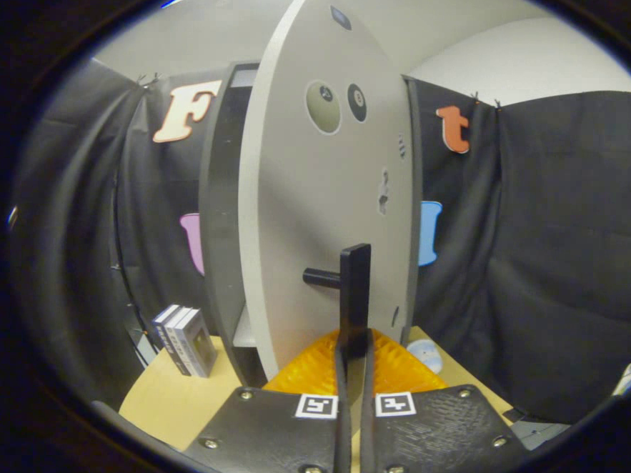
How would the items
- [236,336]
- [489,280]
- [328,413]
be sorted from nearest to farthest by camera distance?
[328,413]
[236,336]
[489,280]

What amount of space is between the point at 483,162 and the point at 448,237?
1.528 feet

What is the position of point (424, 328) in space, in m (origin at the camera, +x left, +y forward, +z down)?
(-0.506, 0.958, 0.513)

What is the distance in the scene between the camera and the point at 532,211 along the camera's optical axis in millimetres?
672

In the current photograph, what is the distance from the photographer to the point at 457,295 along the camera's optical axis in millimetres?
931

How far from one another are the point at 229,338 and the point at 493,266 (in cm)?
112.8

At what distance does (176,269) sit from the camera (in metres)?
0.748

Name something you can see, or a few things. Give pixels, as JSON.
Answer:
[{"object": "cabinet door", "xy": [324, 211]}, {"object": "dark bar handle", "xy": [354, 296]}, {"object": "light wooden table", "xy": [171, 400]}]

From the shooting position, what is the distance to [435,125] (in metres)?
0.819

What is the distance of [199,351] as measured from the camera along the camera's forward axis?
0.598 metres

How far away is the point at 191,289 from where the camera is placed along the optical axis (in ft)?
2.515

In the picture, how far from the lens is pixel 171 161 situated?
643 mm

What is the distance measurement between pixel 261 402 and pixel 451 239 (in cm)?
103.4

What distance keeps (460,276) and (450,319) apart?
0.277m

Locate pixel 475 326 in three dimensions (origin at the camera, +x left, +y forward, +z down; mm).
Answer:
(-834, 949, 560)

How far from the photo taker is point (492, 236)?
882mm

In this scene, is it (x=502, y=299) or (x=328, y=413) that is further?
(x=502, y=299)

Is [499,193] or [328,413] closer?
[328,413]
